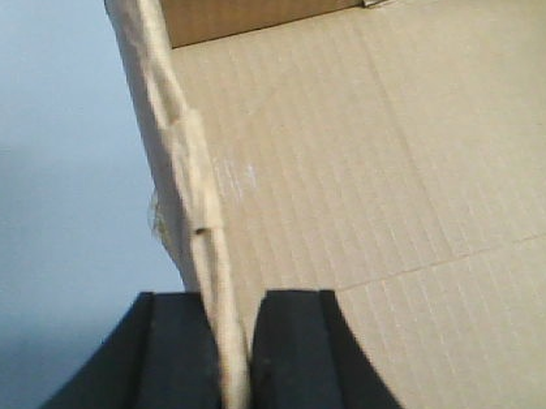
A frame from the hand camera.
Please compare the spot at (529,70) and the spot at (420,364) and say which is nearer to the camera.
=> The spot at (420,364).
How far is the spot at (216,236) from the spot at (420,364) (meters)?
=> I get 0.207 metres.
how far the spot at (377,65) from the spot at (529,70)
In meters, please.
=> Close to 0.077 metres.
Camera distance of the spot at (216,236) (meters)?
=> Maybe 0.102 metres.
